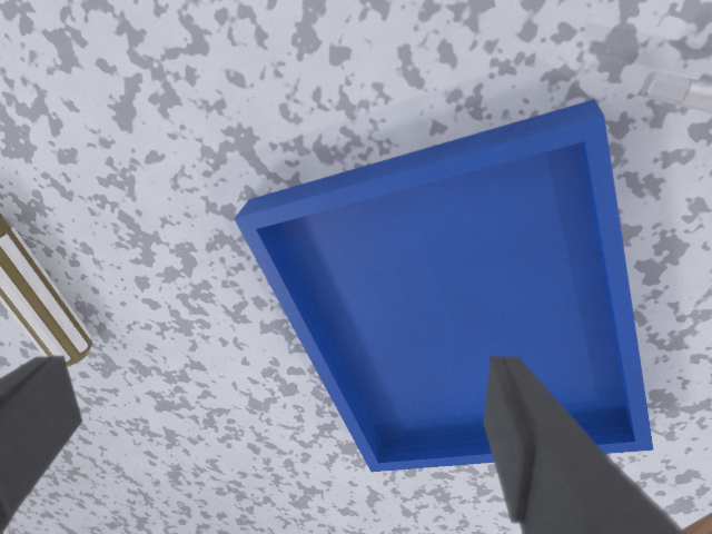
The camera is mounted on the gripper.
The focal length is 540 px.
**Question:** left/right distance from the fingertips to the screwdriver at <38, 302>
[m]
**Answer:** 0.132 metres to the left

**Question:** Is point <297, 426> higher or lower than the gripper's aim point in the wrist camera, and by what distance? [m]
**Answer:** 0.129 metres down

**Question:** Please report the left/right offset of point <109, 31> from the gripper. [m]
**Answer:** 0.073 metres to the left

